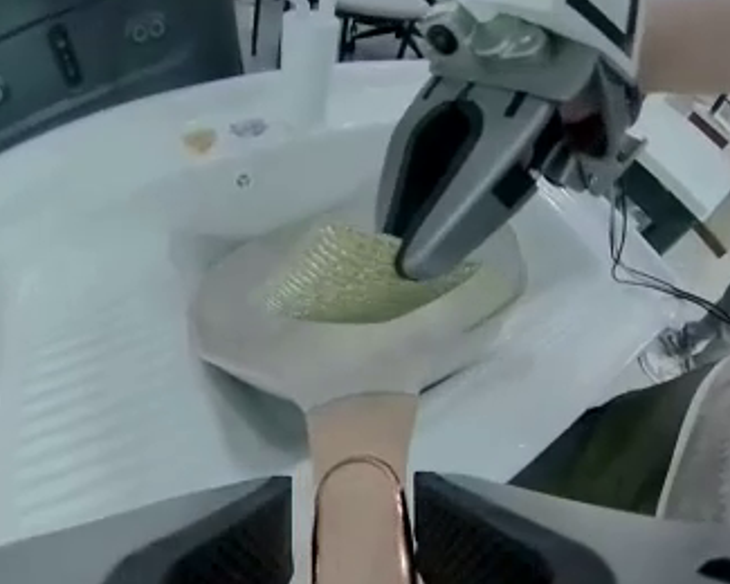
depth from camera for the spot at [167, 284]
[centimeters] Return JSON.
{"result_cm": 28.4}
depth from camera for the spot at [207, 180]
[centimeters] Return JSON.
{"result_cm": 32.7}
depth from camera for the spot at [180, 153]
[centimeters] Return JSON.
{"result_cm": 31.4}
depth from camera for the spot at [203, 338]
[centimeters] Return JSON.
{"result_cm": 25.8}
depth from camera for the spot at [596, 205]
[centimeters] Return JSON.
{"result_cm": 33.6}
